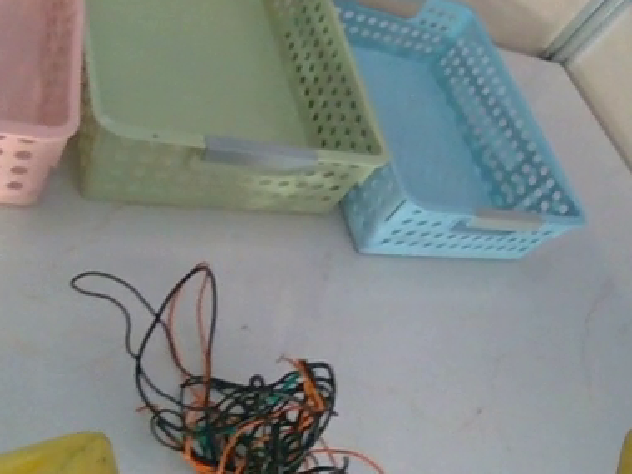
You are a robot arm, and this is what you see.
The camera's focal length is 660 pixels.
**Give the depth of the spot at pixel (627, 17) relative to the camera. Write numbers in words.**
eight hundred ninety-nine millimetres

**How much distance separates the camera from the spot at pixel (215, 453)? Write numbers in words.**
three hundred fifty-nine millimetres

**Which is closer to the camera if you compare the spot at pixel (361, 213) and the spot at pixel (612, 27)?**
the spot at pixel (361, 213)

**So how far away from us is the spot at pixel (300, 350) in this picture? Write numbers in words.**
four hundred fifty-one millimetres

